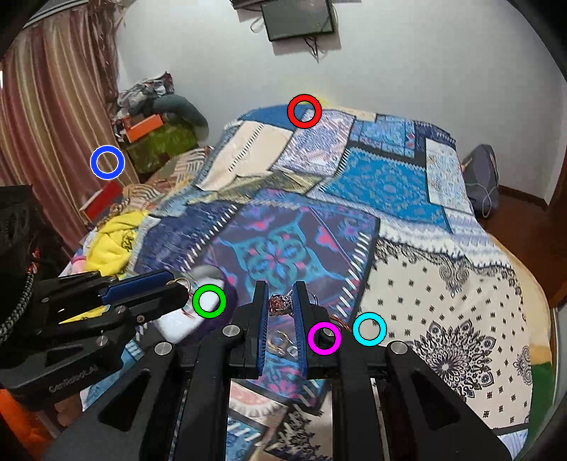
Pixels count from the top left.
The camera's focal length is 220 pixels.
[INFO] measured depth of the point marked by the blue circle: 1.35 m.
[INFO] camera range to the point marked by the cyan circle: 0.19 m.
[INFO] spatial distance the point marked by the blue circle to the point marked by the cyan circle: 2.02 m.
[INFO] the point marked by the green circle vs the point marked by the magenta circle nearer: The point marked by the magenta circle.
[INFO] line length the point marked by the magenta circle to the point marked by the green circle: 0.16 m.
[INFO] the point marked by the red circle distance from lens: 0.66 m.
